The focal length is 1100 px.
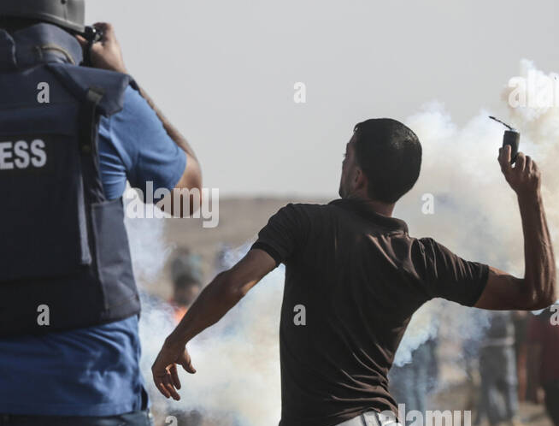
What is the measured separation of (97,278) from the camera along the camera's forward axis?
2.64 m

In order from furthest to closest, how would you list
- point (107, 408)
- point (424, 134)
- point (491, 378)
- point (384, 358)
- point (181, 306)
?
1. point (491, 378)
2. point (181, 306)
3. point (424, 134)
4. point (384, 358)
5. point (107, 408)

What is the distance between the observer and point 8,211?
2607 mm

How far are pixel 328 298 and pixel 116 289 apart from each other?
2.65 ft

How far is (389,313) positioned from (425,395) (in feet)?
29.7

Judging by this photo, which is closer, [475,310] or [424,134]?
[424,134]

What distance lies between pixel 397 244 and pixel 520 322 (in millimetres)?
11606

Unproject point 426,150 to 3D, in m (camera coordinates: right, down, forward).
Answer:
(0.72, -0.30, 5.52)

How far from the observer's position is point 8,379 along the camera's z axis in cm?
258

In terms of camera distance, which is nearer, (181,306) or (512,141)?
(512,141)

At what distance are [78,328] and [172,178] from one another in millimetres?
461

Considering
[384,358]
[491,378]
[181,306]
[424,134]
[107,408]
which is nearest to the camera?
[107,408]

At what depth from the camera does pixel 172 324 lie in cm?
613

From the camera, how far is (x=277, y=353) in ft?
20.3

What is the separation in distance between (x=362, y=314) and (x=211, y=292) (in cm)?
48

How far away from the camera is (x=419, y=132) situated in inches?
218

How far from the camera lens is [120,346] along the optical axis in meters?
2.67

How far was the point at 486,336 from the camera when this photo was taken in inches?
492

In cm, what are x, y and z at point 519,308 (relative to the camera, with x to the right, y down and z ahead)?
(73, 29, 348)

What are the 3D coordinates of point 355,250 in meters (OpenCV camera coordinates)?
(0.22, 0.11, 3.29)

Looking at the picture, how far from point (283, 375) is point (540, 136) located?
194 centimetres

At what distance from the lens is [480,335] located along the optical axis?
12.5 metres

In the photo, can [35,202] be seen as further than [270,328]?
No
